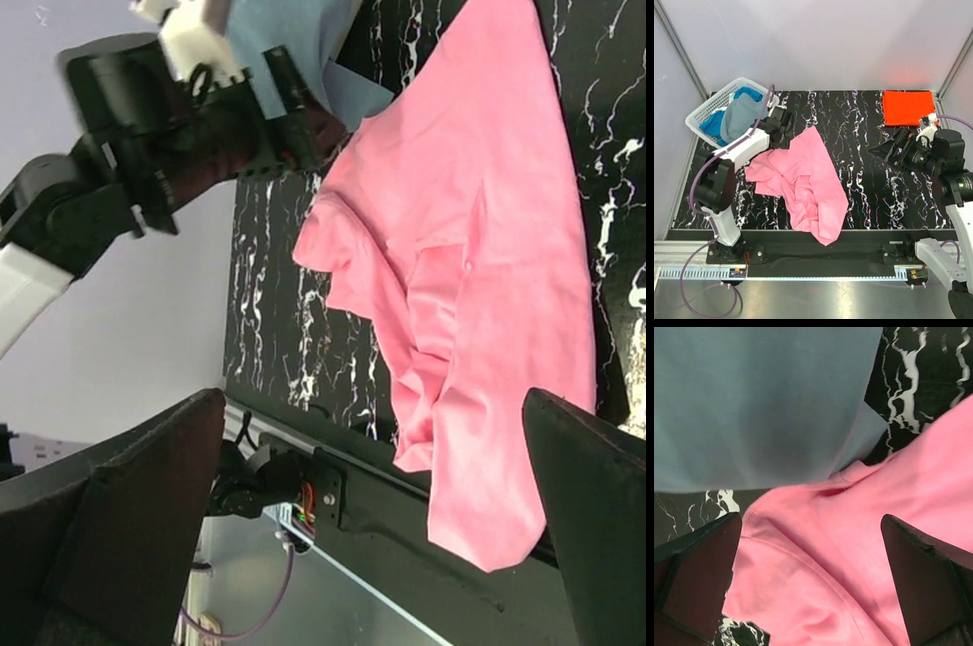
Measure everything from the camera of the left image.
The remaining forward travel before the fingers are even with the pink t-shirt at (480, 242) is 28.5 centimeters.
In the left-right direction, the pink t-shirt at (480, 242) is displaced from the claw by 9.6 centimeters to the right.
